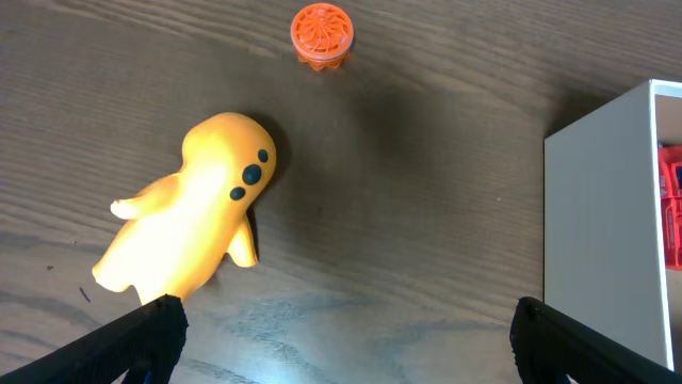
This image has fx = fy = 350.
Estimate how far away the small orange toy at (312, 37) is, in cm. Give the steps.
True size: about 5.0 cm
Edge pixels: (291, 37), (353, 37)
Apparent size = 353 - 291 = 62 px
Depth = focal length * true size / apparent size = 350 * 5.0 / 62 = 28.2 cm
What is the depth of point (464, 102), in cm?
30.3
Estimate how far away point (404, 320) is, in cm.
26.3
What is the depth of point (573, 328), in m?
0.072
